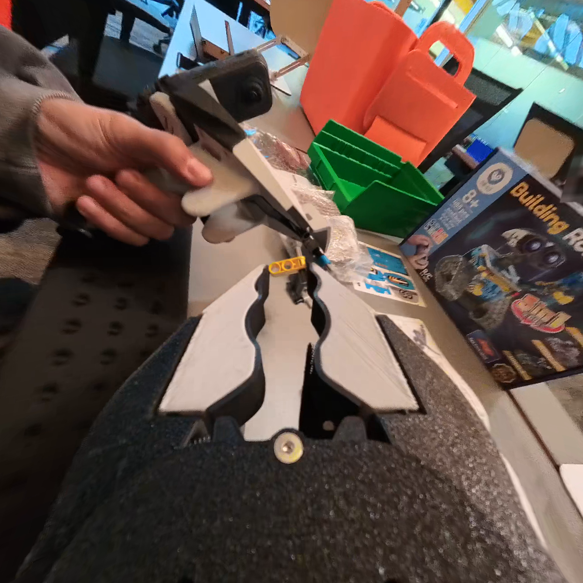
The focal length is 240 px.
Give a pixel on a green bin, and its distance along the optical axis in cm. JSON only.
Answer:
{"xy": [372, 186], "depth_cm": 40.7}

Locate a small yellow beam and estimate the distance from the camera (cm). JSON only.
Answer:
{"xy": [287, 264], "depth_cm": 15.1}

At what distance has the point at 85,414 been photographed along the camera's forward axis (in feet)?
0.47

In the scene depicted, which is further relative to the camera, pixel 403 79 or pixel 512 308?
pixel 403 79

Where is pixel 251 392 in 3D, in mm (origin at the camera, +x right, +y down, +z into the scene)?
(-12, 29, 70)

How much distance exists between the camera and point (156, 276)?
8.41 inches

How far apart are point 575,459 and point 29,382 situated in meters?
0.68

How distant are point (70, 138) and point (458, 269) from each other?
53.2cm

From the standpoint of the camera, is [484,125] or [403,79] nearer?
[403,79]

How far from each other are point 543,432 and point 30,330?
63.8 cm

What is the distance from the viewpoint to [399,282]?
1.492 feet

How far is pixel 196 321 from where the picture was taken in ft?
0.30

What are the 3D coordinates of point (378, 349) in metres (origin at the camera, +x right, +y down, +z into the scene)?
(0.028, 0.019, 0.080)

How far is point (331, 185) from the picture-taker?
467 mm

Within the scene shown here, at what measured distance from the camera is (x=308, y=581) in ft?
0.12

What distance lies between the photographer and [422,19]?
4290 millimetres

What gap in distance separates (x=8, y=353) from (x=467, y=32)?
6.81 meters

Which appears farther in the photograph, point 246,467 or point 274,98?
point 274,98

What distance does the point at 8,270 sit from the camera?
30.93 inches
